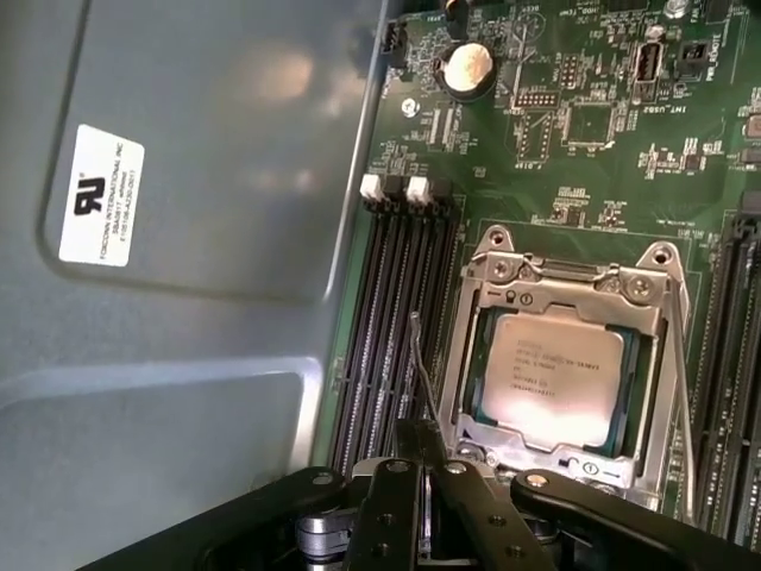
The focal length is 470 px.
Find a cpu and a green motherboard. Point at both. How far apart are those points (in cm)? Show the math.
Cpu: pixel (553, 375), depth ≈ 15.9 cm
Green motherboard: pixel (572, 130), depth ≈ 17.1 cm
Difference across the image ≈ 8.8 cm
Depth difference = 17.1 - 15.9 = 1.2 cm
Total distance = sqrt(difference across the image^2 + depth difference^2) = sqrt(8.8^2 + 1.2^2) = 8.9 cm
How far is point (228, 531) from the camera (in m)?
0.086
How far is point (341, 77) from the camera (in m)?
0.185
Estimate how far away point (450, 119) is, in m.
0.191
